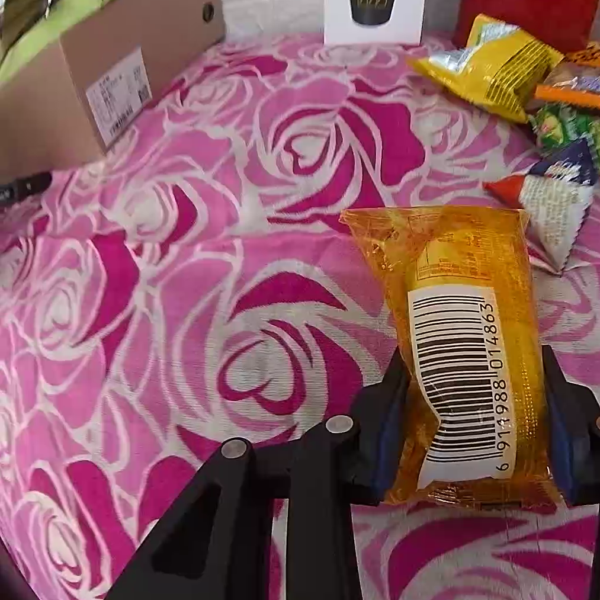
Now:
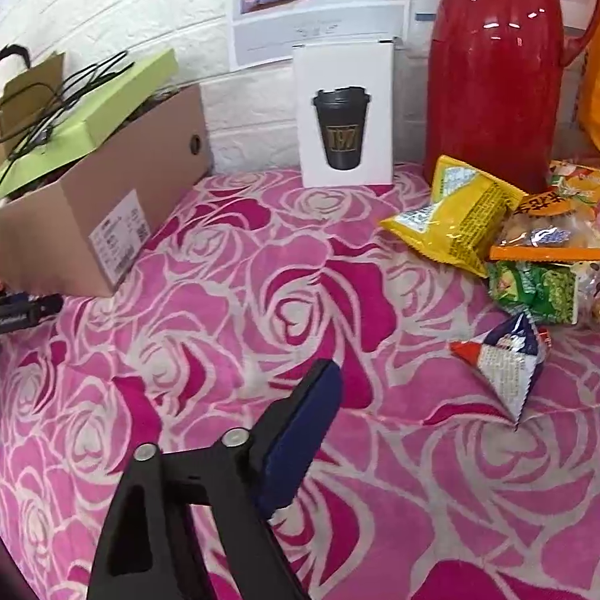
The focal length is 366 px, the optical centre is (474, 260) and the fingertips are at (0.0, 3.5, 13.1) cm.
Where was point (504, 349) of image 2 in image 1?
[554, 178]
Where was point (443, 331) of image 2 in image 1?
[475, 171]
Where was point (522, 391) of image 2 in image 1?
[571, 231]
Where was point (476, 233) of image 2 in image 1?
[517, 78]
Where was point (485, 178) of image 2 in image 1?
[526, 34]
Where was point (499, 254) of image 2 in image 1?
[544, 93]
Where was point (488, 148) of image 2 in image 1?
[526, 20]
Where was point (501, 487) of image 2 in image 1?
[544, 341]
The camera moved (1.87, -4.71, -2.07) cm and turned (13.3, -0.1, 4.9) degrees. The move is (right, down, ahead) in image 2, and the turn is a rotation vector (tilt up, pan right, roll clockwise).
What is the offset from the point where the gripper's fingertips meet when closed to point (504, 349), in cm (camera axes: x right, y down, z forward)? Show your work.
In image 1: (554, 178)
Lens distortion: small
With the camera's turn undone = (554, 178) rotated by (-13.3, 0.1, -4.9) degrees = (549, 258)
Parallax in y = 258 - 349 = -91 px
Pixels from centre = 258 - 260 = -2 px
Depth = (focal length * move down - pixels from centre * move ahead) / parallax = (366 * (-4.71) - (-2) * (-2.07)) / (-91) = (-1723.86 - 4.14) / (-91) = -1728 / (-91) = 19.0 cm
Right of the camera = (x - centre x) * depth / focal length = (504 - 474) * 19.0 / 366 = 1.6 cm
Down from the camera = (y - centre y) * depth / focal length = (349 - 260) * 19.0 / 366 = 4.6 cm
From the fingertips = (right, down, depth) - fingertips = (1.6, 4.6, 19.0) - (0.0, 3.5, 13.1) = (1.6, 1.1, 5.9) cm
Between the fingers? no
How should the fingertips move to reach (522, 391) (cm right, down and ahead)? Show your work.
In image 1: (571, 231)
Lens distortion: too large to triangulate
Estimated depth ~ 17.7 cm
Right of the camera ~ 2.4 cm
Down from the camera ~ 6.7 cm
From the fingertips = (right, down, depth) - fingertips = (2.4, 6.7, 17.7) - (0.0, 3.5, 13.1) = (2.4, 3.2, 4.6) cm
Between the fingers? no
